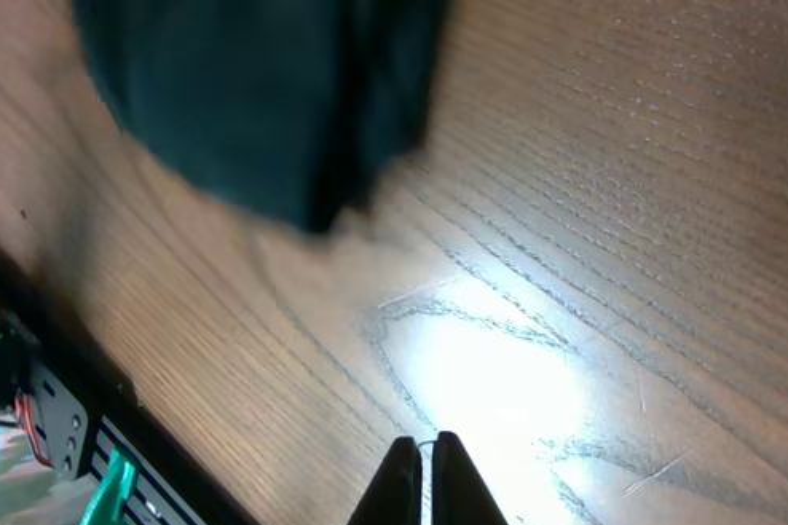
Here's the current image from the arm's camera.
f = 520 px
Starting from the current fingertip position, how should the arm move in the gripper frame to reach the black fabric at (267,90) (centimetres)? left: 7.6; up: 5.4; forward: 18.9
